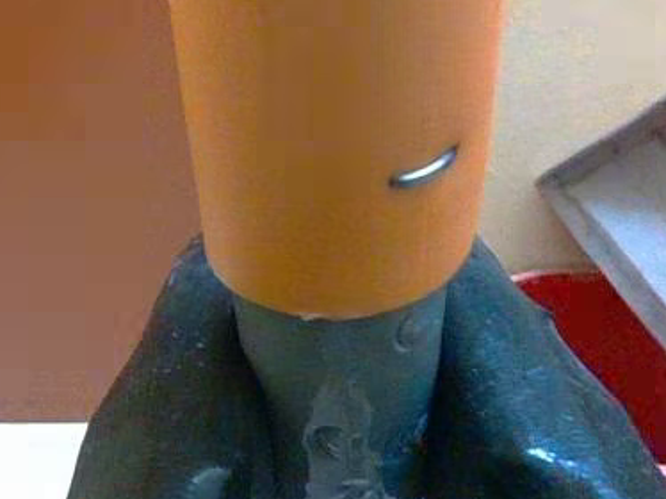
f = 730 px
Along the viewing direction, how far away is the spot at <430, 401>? 7.2 cm
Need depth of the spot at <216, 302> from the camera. 7.1 cm
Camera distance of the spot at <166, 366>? 6.5 cm
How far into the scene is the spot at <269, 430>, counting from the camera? 7.3 cm
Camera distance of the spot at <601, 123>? 72.6 cm
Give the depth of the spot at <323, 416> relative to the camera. 6.8 cm
